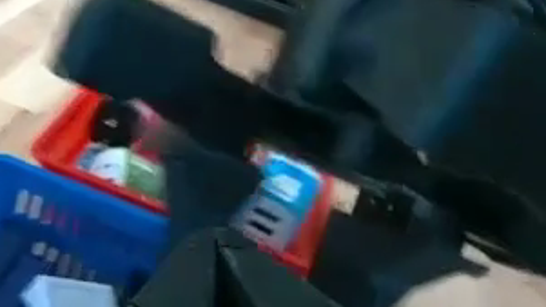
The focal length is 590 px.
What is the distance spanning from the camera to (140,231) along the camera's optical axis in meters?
0.262

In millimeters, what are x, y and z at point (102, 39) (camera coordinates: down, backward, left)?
(-29, -141, 42)

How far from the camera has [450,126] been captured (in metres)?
0.131

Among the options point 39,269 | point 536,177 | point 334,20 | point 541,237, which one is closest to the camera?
point 536,177

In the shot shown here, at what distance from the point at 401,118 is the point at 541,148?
29mm

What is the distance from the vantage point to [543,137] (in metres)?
0.137

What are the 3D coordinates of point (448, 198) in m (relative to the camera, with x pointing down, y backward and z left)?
(0.015, -0.210, -0.057)

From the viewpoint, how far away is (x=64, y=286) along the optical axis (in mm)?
219

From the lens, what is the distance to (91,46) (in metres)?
0.141

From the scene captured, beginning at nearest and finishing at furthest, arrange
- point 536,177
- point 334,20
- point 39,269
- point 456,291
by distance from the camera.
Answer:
point 536,177 < point 334,20 < point 39,269 < point 456,291

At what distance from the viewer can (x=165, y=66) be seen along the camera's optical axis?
151 millimetres

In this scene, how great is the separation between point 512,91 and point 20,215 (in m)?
0.216

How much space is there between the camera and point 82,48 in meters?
0.141

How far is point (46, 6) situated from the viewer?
1.671ft

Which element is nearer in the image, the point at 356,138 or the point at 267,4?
the point at 356,138

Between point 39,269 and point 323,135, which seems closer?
point 323,135

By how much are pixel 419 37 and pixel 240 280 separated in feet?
0.290

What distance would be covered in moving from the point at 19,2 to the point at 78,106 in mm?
246

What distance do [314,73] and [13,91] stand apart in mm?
286

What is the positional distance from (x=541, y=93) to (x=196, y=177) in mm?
95

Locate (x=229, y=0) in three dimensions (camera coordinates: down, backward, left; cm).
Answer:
(-17.2, -66.2, 5.1)

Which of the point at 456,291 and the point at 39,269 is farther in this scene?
the point at 456,291

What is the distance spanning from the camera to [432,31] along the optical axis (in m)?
0.146
